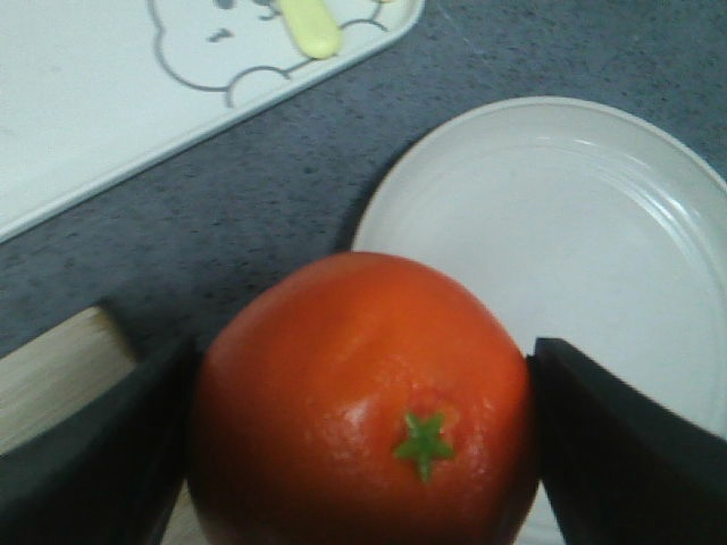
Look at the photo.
From the viewpoint of this photo, pixel (88, 68) is 24cm away.
The distance between the lens and pixel (474, 183) is 25cm.
Between pixel (26, 153) and pixel (245, 475), the more distant from the lens is pixel (26, 153).
The distance between the camera and pixel (608, 208) comes out to 27cm.
The straight-line distance between pixel (541, 67) and pixel (26, 153) is 24cm.
